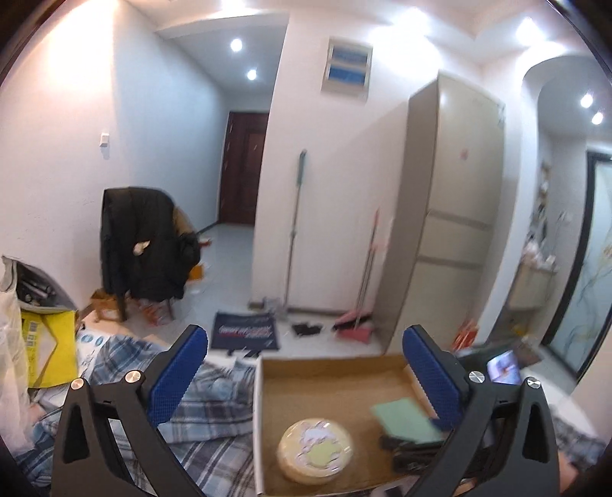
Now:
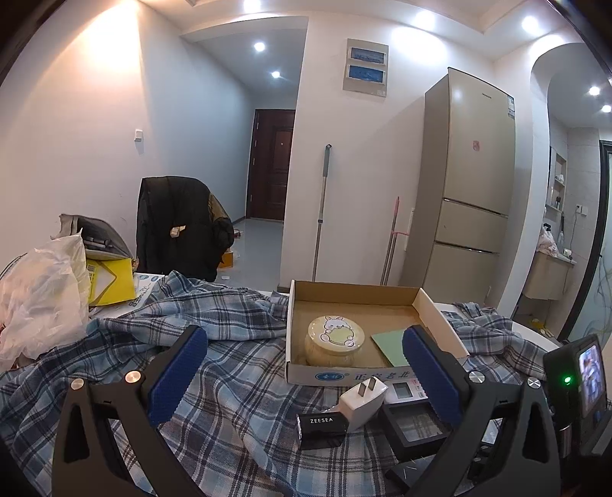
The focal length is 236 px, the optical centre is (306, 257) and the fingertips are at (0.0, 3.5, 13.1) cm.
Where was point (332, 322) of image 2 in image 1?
[312, 432]
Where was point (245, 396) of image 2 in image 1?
out of view
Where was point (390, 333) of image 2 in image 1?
[378, 405]
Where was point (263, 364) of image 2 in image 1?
[230, 474]
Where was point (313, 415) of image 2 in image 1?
out of view
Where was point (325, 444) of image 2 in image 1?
out of view
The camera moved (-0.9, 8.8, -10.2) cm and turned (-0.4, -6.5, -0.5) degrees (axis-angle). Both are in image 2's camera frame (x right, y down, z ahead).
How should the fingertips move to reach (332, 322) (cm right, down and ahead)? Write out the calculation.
Match in image 1: (312, 432)
Lens distortion: too large to triangulate
Depth by eye ≈ 28.2 cm
Right of the camera ≈ 3.3 cm
Down from the camera ≈ 8.0 cm
Offset = (right, down, depth) - fingertips = (3.3, 8.0, 28.2) - (0.0, 3.5, 13.1) = (3.3, 4.5, 15.1) cm
Between the fingers? no
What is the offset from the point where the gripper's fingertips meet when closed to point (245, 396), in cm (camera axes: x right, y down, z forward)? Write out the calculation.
Match in image 1: out of view, so can't triangulate
Depth by eye ≈ 21.3 cm
Right of the camera ≈ -6.4 cm
Down from the camera ≈ 14.7 cm
Offset = (right, down, depth) - fingertips = (-6.4, 14.7, 21.3) - (0.0, 3.5, 13.1) = (-6.4, 11.2, 8.2) cm
Between the fingers? no
